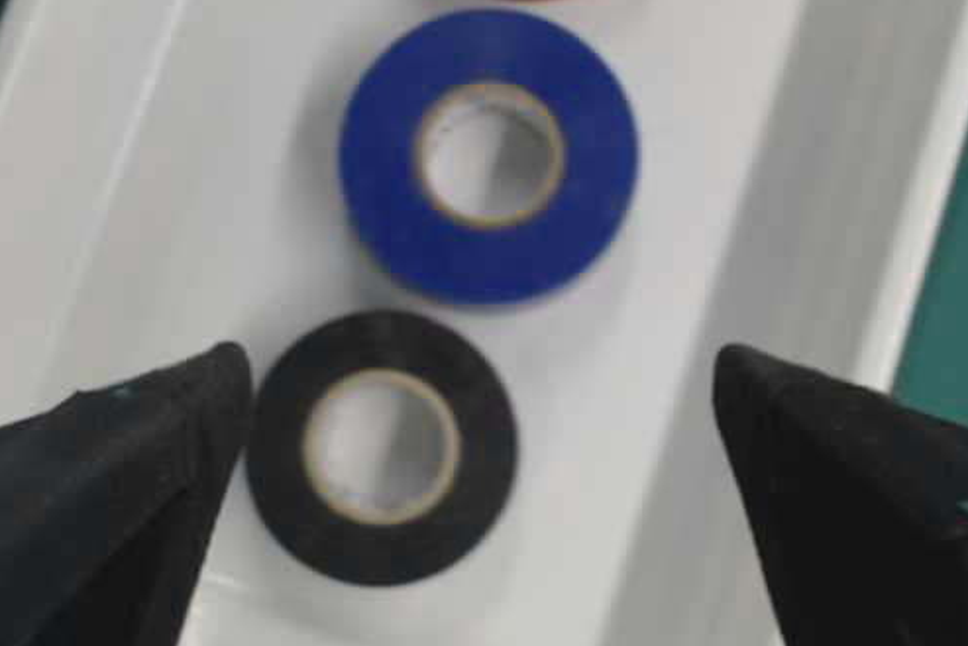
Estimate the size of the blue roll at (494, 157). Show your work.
True span: about 7.4 cm
Edge pixels: (340, 157), (637, 157)
Span in the image = 637 - 340 = 297 px
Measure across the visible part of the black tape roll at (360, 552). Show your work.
True span: about 6.5 cm
Edge pixels: (382, 313), (382, 584)
Span in the image = 584 - 313 = 271 px
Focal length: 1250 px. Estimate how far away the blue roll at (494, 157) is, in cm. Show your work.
Depth = focal length * true span / span in the image = 1250 * 7.4 / 297 = 31.1 cm
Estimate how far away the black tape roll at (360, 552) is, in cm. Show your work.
Depth = focal length * true span / span in the image = 1250 * 6.5 / 271 = 30.0 cm
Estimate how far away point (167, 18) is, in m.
0.340
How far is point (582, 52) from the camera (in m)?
0.316
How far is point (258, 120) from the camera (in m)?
0.337
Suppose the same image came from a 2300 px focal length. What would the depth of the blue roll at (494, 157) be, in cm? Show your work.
Depth = focal length * true span / span in the image = 2300 * 7.4 / 297 = 57.3 cm
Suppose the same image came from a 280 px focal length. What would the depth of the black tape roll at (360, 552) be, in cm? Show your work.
Depth = focal length * true span / span in the image = 280 * 6.5 / 271 = 6.7 cm
